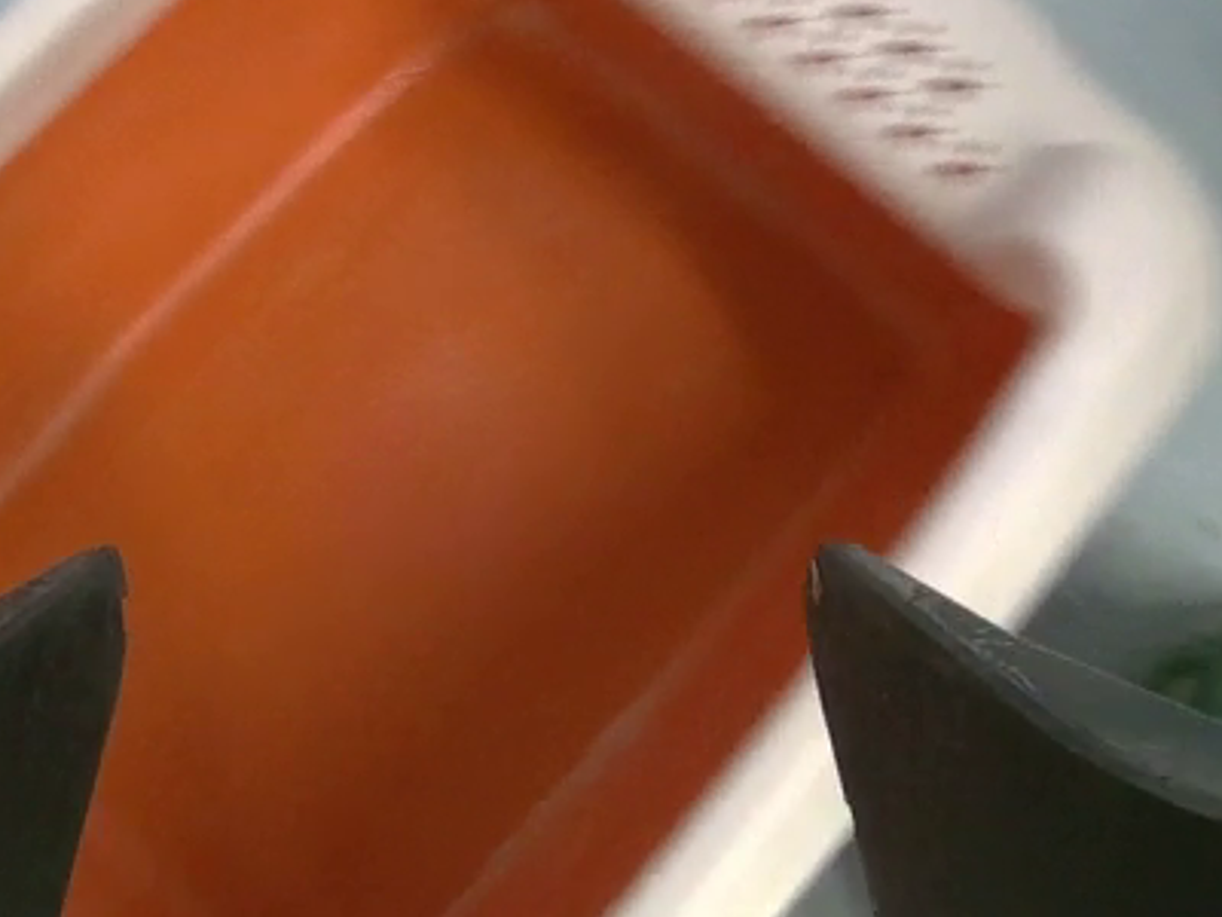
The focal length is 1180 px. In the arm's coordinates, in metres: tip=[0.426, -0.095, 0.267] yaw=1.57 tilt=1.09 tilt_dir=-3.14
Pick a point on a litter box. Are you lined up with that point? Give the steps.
Litter box: at (514, 209)
Going straight down, the gripper lands at: (504, 626)
Gap right in the image ≈ 0.005 m
Gap up in the image ≈ 0.144 m
Image right, in the arm's axes = (cos(yaw), sin(yaw)) = (cos(1.57), sin(1.57)) = (0.001, 1.000)
Image up, in the arm's axes = (-sin(yaw), cos(yaw)) = (-1.000, 0.001)
Move = gap right * image right + gap up * image up = 0.005 * (0.001, 1.000) + 0.144 * (-1.000, 0.001) = (-0.144, 0.005) m
Goal = tip + move = (0.426, -0.095) + (-0.144, 0.005) = (0.282, -0.090) m
Distance to move = sqrt((-0.144)^2 + 0.005^2) = 0.144 m
Lined up (within 0.02 m)? 0.144 >= 0.02, so no
